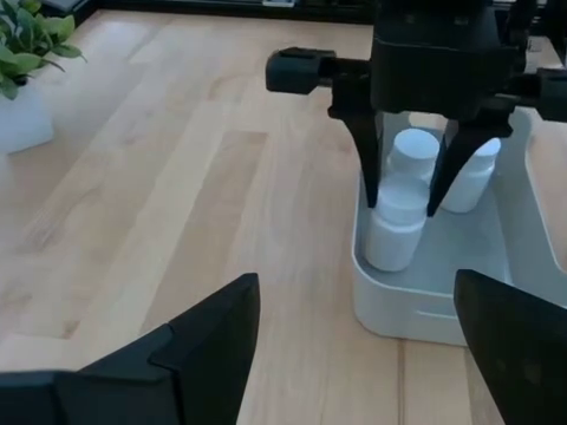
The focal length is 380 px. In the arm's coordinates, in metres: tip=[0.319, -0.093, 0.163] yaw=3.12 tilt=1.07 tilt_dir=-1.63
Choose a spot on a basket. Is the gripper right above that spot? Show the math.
Basket: at (535, 255)
Spot straight below the gripper: below the picture
Error right in the picture ≈ 0.153 m
Error up in the picture ≈ 0.101 m
Picture right, in the arm's axes = (cos(yaw), sin(yaw)) = (cos(3.12), sin(3.12)) = (-1.000, 0.022)
Picture up, in the arm's axes = (-sin(yaw), cos(yaw)) = (-0.022, -1.000)
Move = error right × picture right + error up × picture up = 0.153 × (-1.000, 0.022) + 0.101 × (-0.022, -1.000) = (-0.155, -0.098) m
Goal = tip + move = (0.319, -0.093) + (-0.155, -0.098) = (0.164, -0.191) m
Length of the move = √((-0.155)² + (-0.098)²) = 0.183 m
Lined up (within 0.02 m)? 0.183 ≥ 0.02, so no
